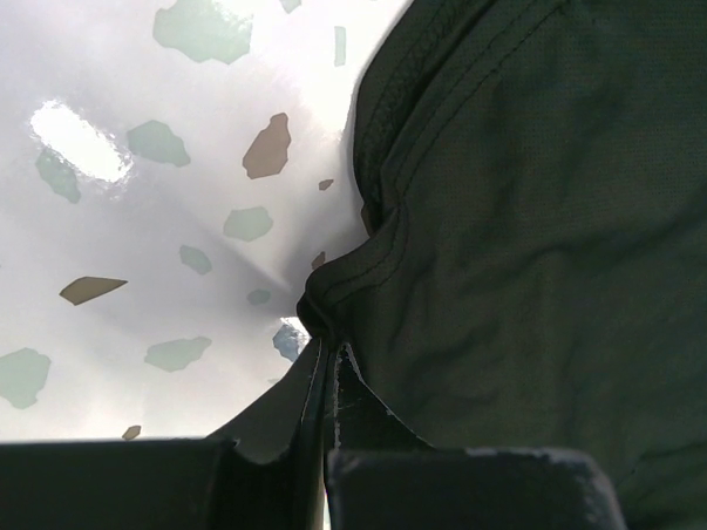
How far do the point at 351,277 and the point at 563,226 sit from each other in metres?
0.081

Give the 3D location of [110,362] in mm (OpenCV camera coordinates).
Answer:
(-80, 32, 149)

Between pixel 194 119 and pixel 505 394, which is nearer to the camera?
pixel 194 119

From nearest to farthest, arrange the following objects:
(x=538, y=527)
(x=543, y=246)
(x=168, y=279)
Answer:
(x=538, y=527), (x=168, y=279), (x=543, y=246)

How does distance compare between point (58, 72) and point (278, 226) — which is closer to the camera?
point (58, 72)

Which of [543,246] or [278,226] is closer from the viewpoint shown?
[278,226]

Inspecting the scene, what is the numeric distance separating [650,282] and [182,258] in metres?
0.184

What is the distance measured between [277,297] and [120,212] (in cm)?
5.5

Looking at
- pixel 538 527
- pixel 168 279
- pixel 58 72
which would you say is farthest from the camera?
pixel 168 279

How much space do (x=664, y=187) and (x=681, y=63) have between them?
4.3cm

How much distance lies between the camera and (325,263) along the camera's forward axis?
0.512 feet

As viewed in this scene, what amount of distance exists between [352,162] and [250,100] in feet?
0.117

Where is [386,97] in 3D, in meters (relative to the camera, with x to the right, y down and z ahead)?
(0.010, -0.050, 0.138)

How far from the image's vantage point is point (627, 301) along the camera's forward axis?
190 mm

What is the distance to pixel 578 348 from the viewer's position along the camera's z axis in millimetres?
192

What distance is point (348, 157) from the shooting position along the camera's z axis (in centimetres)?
14.5

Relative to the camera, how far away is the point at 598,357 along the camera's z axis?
197mm

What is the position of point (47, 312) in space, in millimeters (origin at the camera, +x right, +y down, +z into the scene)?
(-93, 14, 137)

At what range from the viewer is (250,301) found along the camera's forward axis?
0.154 meters

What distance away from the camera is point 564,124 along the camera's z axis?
0.506 feet

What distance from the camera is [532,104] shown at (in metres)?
0.150

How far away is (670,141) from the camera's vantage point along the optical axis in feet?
0.542

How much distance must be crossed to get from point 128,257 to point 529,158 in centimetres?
13.4
